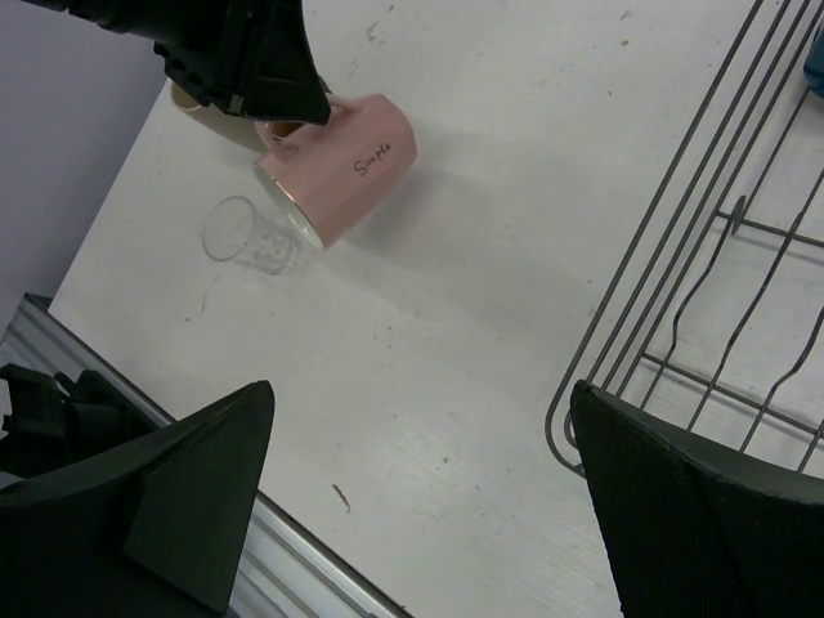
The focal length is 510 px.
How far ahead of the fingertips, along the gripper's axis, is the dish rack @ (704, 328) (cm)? 13.3 cm more.
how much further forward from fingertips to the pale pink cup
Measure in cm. 22.3 cm ahead.
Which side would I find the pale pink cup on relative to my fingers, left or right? left
